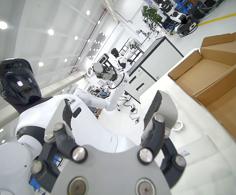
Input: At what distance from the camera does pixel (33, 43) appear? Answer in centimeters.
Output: Approx. 305.2 cm.
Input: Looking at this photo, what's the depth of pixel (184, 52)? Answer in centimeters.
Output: Approx. 212.2 cm.
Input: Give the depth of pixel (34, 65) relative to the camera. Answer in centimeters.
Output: Approx. 365.1 cm.
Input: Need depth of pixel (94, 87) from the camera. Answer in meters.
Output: Approx. 5.784 m.
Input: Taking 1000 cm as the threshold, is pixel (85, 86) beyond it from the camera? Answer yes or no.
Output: No.
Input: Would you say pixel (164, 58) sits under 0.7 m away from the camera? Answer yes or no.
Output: No.
